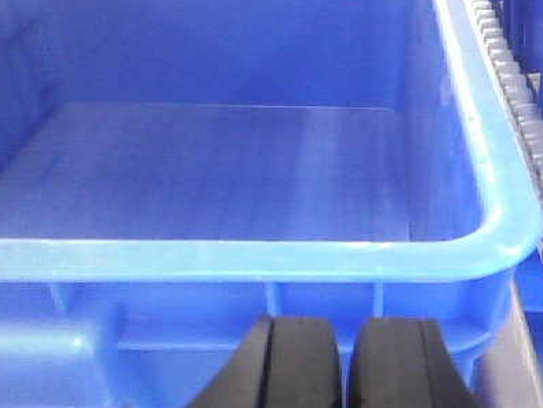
* **camera-to-spot at pixel [199, 246] distance:** 0.162m
* **far object the spot at pixel [313, 328] vs the empty blue bin @ [214, 258]:** The empty blue bin @ [214, 258]
* **the spot at pixel [51, 250] camera range:** 0.167m
* **depth order the spot at pixel [177, 51] vs the spot at pixel [25, 341] - farther:** The spot at pixel [177, 51]
* **the spot at pixel [54, 397] depth (from camera):** 0.173m
* **the spot at pixel [305, 365] depth:** 0.105m
